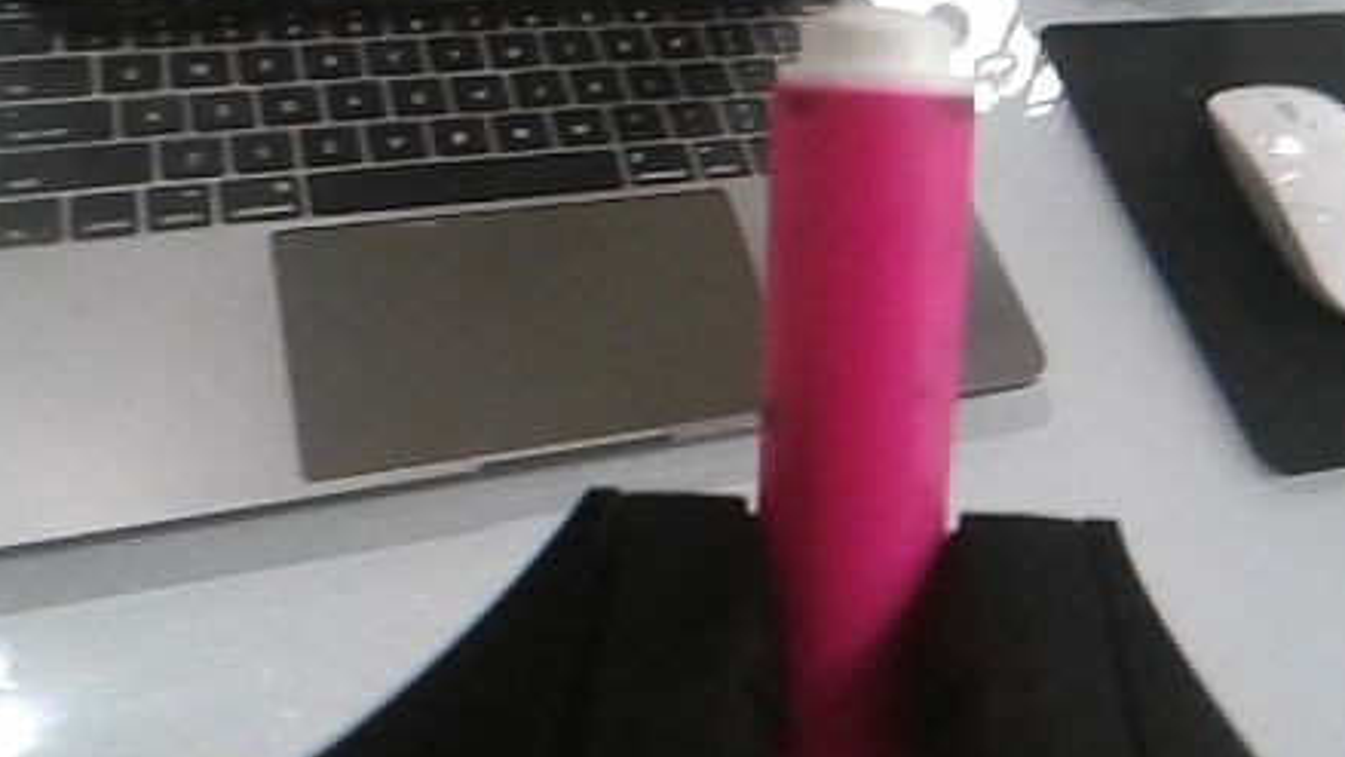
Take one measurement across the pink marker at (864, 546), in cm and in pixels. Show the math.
Actual span: about 1.2 cm
Opposite edges: (771, 544), (936, 549)
Span in the image = sqrt((936 - 771)^2 + (549 - 544)^2) = 165 px
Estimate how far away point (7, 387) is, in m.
0.38
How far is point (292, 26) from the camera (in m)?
0.48
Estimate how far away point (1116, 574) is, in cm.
10.6
